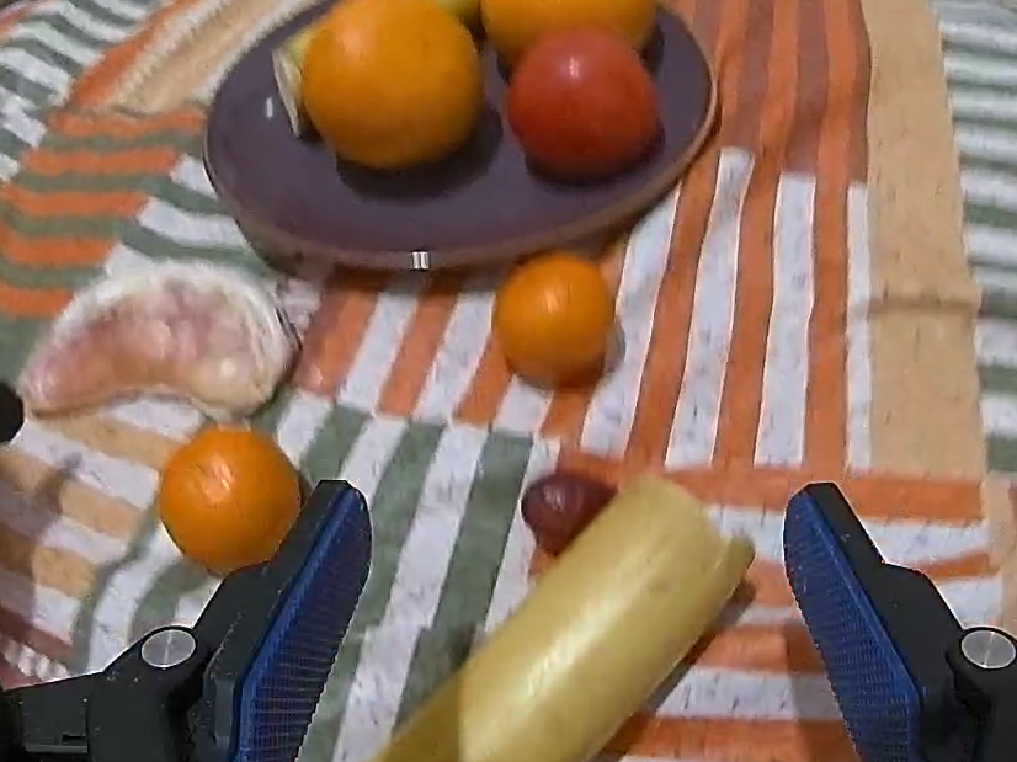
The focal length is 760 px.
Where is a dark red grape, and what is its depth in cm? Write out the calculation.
Location: (562, 509)
Opposite edges: (532, 533), (589, 474)
Size in pixels = √((589 - 532)² + (533 - 474)²) = 82 px
Real size ≈ 2.0 cm
Distance from the camera = focal length × real size / size in pixels = 760 × 2.0 / 82 = 18.5 cm
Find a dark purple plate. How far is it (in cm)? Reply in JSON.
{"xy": [461, 217], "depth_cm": 24.4}
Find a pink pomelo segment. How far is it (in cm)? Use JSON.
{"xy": [165, 346], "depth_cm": 20.9}
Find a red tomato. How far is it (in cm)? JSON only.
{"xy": [584, 100], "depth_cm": 22.9}
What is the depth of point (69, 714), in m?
0.061
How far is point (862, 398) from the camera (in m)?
0.196
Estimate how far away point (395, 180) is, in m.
0.259
